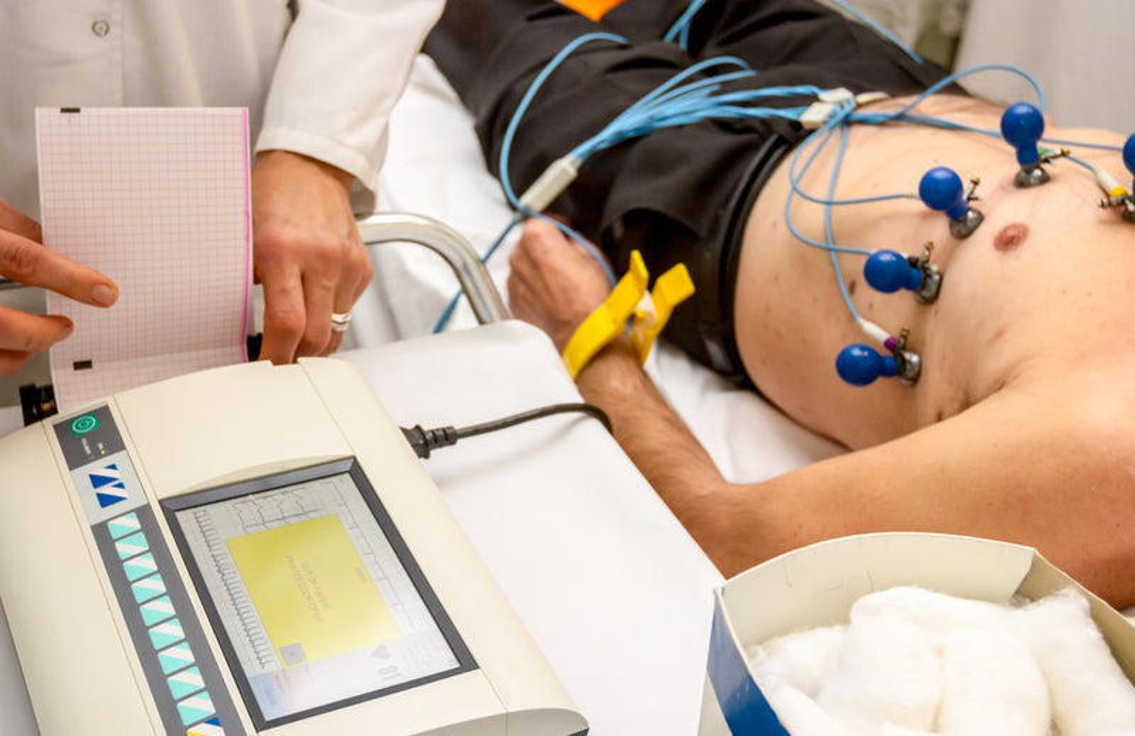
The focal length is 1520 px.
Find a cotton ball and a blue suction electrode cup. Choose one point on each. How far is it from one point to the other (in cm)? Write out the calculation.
Cotton ball: pixel (932, 611), depth ≈ 66.3 cm
Blue suction electrode cup: pixel (1026, 142), depth ≈ 110.3 cm
Difference in the image plane ≈ 32.2 cm
Depth difference = 110.3 - 66.3 = 44.0 cm
Distance = sqrt(difference in the image plane^2 + depth difference^2) = sqrt(32.2^2 + 44.0^2) = 54.5 cm
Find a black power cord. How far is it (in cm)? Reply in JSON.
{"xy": [456, 434], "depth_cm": 92.0}
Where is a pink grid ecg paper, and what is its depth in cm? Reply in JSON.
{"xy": [146, 241], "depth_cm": 86.0}
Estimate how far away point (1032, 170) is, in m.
1.125
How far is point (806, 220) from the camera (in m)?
1.282
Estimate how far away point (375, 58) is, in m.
1.077
